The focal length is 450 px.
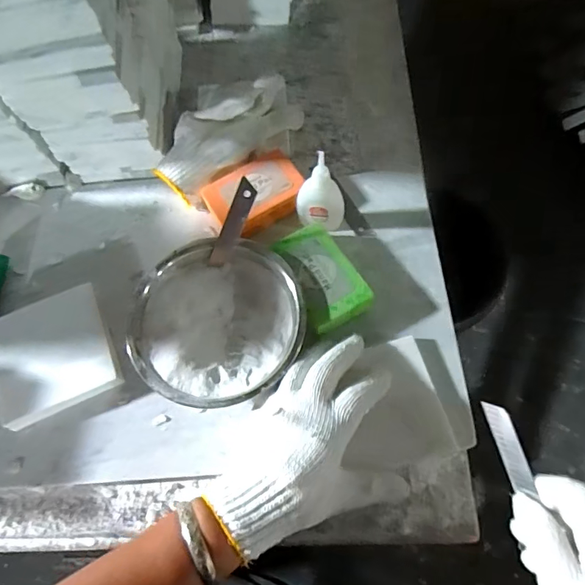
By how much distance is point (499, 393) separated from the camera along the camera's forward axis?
1.113 metres

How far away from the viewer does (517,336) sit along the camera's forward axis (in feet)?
4.004

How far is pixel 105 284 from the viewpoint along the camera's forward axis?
0.449 meters

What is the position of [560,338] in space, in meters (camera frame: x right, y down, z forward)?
(0.718, 0.123, 1.210)

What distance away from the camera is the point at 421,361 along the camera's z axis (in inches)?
15.33

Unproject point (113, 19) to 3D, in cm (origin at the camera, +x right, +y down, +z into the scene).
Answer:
(-14.5, -22.1, 36.7)

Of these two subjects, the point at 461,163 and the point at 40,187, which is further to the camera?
the point at 461,163

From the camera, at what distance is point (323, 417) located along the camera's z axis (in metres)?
0.334

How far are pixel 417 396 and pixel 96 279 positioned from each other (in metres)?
0.323

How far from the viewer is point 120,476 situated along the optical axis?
38.7 cm

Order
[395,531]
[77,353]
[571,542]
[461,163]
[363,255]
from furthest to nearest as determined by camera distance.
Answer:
[461,163]
[363,255]
[77,353]
[395,531]
[571,542]

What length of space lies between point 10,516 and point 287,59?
56.1 centimetres

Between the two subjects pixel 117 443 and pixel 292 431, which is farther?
pixel 117 443

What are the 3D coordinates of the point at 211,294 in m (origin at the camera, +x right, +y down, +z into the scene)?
(-0.073, 0.002, 0.406)

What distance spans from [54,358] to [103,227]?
0.144m

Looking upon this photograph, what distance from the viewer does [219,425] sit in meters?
0.392

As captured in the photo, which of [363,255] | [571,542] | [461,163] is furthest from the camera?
[461,163]

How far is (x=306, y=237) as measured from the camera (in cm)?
42.5

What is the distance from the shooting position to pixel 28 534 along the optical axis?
38.0 cm

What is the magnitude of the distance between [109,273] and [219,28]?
357 millimetres

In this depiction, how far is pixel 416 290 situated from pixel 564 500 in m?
0.200

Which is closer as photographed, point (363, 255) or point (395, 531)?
point (395, 531)

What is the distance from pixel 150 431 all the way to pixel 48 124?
29.1 cm
